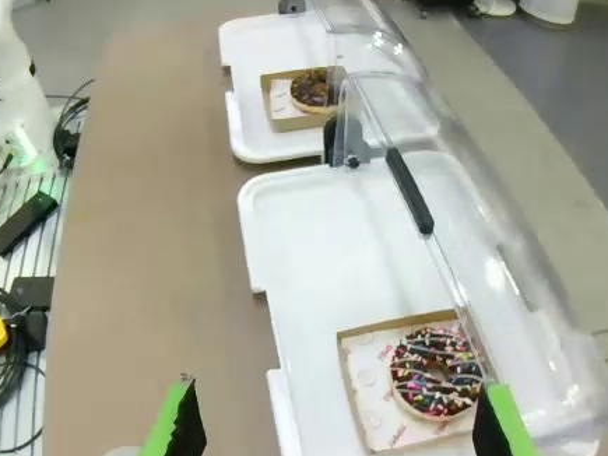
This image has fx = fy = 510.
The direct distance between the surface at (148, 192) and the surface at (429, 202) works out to 435 millimeters.
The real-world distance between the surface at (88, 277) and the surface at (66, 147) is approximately 489 millimeters.
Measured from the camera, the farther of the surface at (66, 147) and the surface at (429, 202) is the surface at (66, 147).
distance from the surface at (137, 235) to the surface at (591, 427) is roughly 559 millimeters
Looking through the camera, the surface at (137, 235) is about 642 millimeters away.
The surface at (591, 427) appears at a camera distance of 311 millimeters.
